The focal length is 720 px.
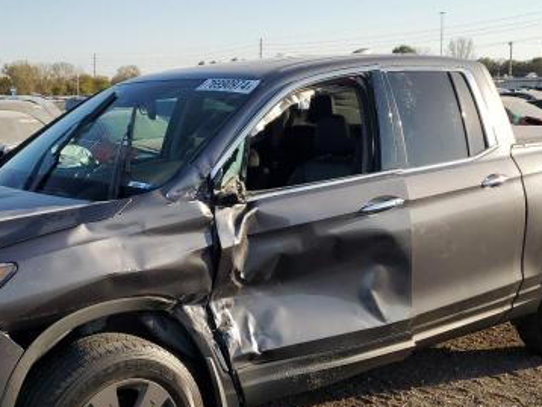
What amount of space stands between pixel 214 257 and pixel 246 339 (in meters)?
0.39

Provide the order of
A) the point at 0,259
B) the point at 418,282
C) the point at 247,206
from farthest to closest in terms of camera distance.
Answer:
the point at 418,282, the point at 247,206, the point at 0,259

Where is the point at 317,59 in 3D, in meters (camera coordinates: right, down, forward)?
(0.24, -0.76, 3.90)

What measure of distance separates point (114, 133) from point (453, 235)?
1.85 metres

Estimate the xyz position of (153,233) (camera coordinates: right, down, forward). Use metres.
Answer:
(-0.47, 0.12, 2.88)

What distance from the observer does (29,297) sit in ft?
8.21

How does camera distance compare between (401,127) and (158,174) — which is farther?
(401,127)

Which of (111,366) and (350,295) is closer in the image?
(111,366)

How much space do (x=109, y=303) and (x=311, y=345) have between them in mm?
1033

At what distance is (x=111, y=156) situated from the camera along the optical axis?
136 inches

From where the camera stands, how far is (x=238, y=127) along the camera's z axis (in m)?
3.29

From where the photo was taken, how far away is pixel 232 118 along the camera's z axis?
3.32m

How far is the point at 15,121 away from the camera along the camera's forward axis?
10.5 metres

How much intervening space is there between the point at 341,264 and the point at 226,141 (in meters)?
0.80

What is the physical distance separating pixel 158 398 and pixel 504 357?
293 centimetres

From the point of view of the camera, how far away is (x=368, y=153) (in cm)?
377

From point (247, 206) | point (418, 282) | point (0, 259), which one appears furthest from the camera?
point (418, 282)

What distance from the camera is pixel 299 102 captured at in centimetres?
364

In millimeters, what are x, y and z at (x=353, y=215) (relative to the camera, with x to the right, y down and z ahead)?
(387, 58, 3508)

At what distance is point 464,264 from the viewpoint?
13.1 ft

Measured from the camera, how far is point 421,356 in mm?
4953

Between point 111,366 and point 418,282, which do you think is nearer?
point 111,366

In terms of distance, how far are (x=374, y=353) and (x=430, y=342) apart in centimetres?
47
